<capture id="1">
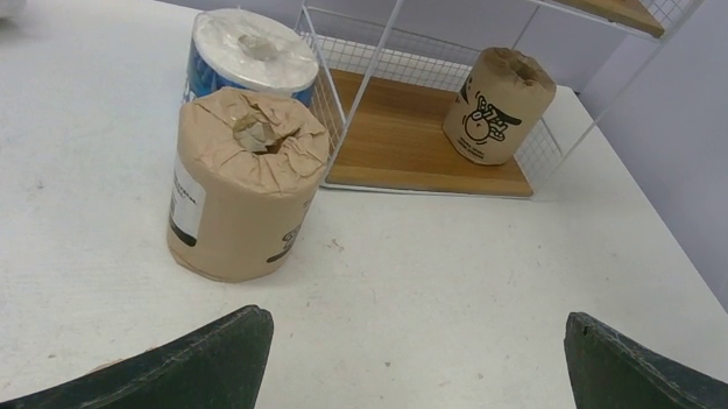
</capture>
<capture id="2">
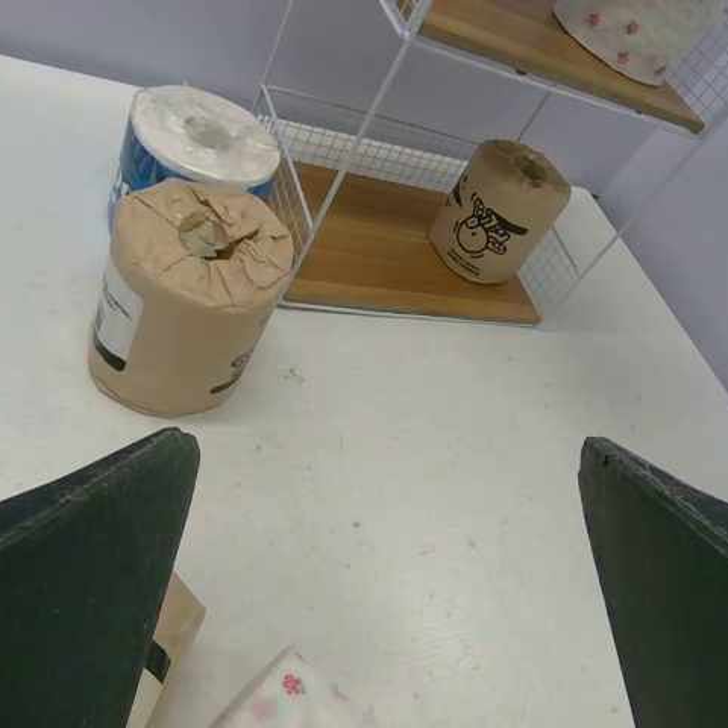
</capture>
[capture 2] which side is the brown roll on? right
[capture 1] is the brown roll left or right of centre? left
